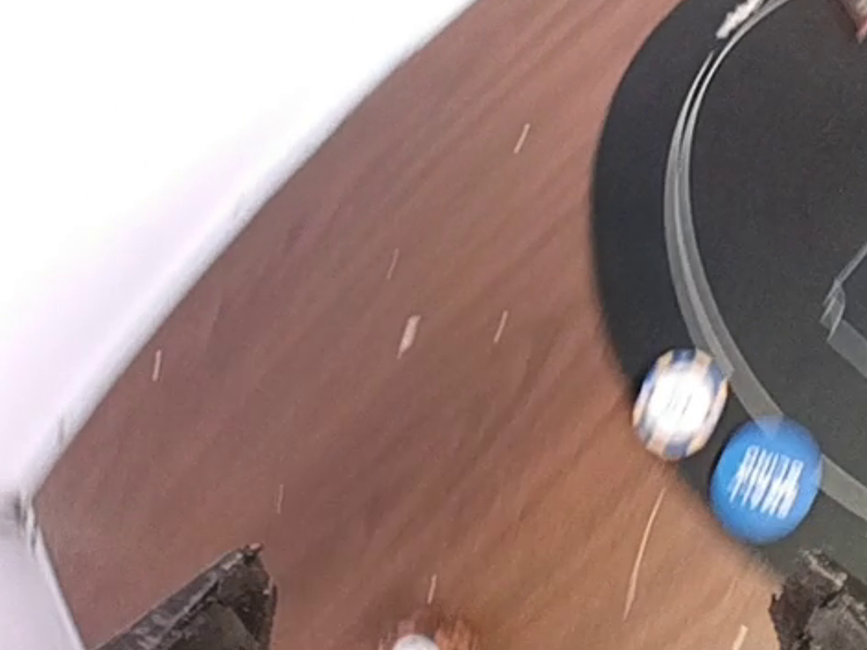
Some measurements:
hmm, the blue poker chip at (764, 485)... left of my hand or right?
right
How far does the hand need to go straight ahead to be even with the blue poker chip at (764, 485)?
13 centimeters
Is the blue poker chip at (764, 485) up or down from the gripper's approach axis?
down
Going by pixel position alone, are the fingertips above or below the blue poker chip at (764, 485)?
below
